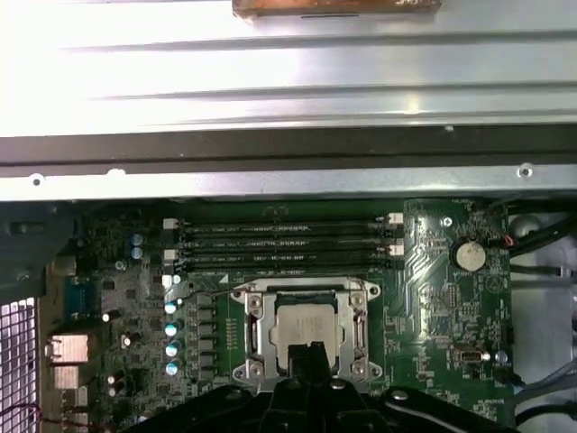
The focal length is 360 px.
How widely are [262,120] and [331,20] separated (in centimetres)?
9.3

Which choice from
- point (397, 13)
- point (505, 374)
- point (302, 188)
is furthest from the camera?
point (397, 13)

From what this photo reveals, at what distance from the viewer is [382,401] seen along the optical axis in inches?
4.17

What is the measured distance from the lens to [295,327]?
23.9cm

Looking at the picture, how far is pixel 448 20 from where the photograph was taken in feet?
0.886

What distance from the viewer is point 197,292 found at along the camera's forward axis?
0.799 feet

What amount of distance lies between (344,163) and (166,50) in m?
0.235

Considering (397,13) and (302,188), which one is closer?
(302,188)

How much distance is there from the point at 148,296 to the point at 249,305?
0.072 metres

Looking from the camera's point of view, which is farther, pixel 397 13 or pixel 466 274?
pixel 397 13

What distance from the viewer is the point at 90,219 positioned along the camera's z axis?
25.0 centimetres

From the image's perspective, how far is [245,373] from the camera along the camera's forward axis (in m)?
0.244

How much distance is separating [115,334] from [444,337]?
9.01 inches

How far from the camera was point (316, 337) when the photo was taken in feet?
0.781

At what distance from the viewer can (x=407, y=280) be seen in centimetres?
24.7

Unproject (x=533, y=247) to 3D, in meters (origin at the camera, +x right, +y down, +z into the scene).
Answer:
(0.177, 0.020, 0.254)

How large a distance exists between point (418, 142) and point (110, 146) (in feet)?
0.281

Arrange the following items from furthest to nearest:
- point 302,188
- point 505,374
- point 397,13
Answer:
point 397,13, point 505,374, point 302,188

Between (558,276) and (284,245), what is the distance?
0.203 metres

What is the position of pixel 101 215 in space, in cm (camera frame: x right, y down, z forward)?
(-13.0, -0.4, 25.0)

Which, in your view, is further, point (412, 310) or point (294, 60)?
point (294, 60)

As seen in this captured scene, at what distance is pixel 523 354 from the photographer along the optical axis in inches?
10.18

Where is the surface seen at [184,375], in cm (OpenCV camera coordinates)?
(-7.1, 10.8, 24.7)
